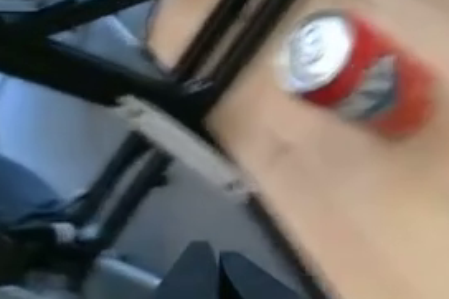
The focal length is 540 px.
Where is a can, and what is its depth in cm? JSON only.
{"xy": [352, 71], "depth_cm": 32.9}
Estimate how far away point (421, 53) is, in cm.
41.6
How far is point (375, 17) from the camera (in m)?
0.450
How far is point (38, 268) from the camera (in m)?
0.654
